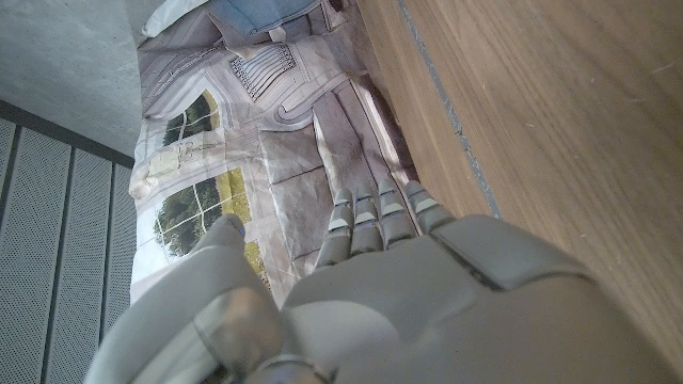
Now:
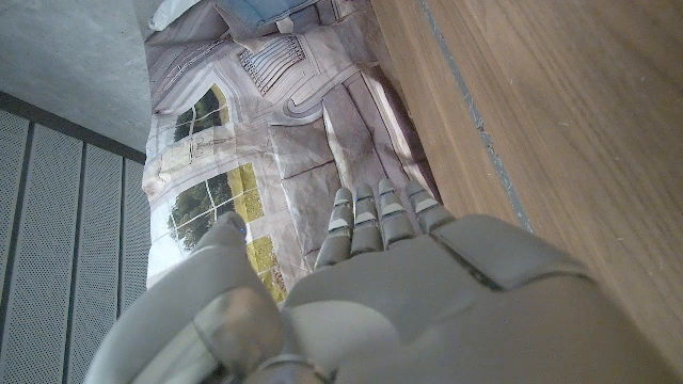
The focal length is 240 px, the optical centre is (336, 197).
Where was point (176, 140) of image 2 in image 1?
[166, 144]
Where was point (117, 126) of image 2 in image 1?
[108, 131]
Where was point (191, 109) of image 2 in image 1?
[182, 114]
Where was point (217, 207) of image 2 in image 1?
[204, 211]
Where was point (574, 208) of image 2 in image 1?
[543, 207]
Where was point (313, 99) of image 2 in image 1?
[303, 106]
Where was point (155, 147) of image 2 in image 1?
[143, 152]
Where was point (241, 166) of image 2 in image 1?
[230, 171]
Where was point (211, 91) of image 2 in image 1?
[203, 96]
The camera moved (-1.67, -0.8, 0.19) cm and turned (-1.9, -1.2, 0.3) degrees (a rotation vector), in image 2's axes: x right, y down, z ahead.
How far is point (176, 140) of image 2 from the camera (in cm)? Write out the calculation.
Match in image 1: (166, 144)
Lens distortion: small
Corrected for the turn = (166, 144) rotated by (1.9, 1.2, -0.3) degrees = (172, 137)
Shift in x = 172 - 176 = -4 px, too small to triangulate
Depth by eye: about 72.6 cm
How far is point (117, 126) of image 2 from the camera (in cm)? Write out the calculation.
Match in image 1: (108, 131)
Lens distortion: small
Corrected for the turn = (108, 131) rotated by (1.9, 1.2, -0.3) degrees = (115, 125)
Shift in x = 115 - 117 = -2 px, too small to triangulate
Depth by eye: about 126.9 cm
